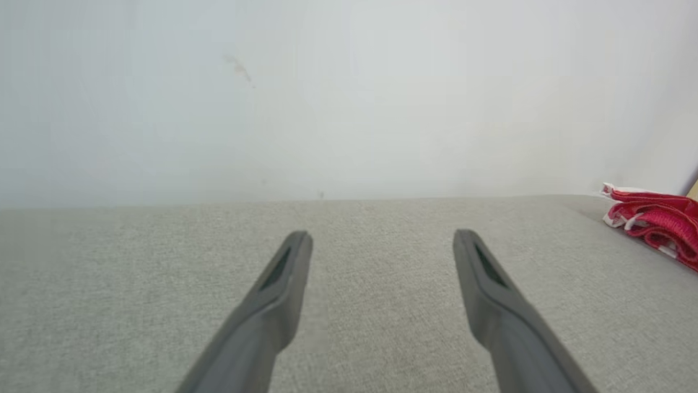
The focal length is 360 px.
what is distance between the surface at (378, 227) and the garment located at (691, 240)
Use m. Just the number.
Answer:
0.330
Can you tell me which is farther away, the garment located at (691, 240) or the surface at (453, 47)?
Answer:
surface at (453, 47)
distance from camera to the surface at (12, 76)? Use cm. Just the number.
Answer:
35.2
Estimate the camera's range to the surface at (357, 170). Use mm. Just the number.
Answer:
567
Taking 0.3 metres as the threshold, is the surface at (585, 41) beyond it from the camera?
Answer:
Yes
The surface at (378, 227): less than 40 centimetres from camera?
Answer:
Yes
